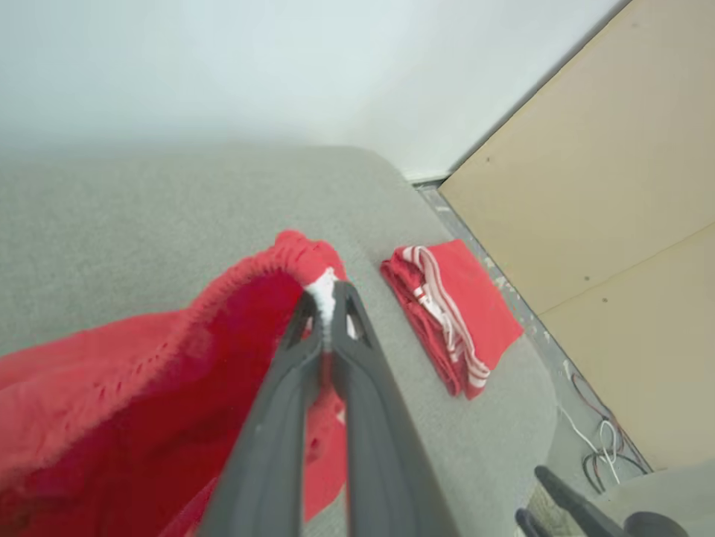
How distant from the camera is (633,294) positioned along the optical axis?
1183mm

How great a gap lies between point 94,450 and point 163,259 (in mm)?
153

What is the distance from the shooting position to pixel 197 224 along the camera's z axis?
1.091 ft

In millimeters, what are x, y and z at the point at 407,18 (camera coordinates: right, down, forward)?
(83, -418, 619)

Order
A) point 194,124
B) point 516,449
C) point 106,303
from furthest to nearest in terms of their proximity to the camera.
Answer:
point 194,124, point 516,449, point 106,303

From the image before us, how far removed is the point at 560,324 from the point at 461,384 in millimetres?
1073

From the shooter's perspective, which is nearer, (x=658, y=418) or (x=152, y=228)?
(x=152, y=228)

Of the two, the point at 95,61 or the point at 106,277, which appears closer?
the point at 106,277

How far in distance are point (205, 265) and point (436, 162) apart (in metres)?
1.066

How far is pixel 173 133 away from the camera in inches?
19.07

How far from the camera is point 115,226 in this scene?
28.4 cm

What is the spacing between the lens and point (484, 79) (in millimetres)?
976

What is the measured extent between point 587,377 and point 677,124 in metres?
0.798

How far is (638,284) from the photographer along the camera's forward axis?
117.5 centimetres

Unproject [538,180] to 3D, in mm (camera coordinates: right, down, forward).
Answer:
(547, -265, 1150)

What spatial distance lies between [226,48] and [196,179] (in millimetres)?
193

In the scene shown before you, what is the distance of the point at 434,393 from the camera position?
15.33 inches

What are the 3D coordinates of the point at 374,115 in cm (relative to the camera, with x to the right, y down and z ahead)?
(3.5, -32.6, 78.7)

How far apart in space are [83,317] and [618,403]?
153.0 centimetres

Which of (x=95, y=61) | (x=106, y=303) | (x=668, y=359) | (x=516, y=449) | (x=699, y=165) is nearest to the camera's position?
(x=106, y=303)

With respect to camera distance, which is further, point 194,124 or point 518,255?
point 518,255

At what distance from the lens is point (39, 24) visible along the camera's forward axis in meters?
0.293

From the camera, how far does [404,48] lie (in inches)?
26.70
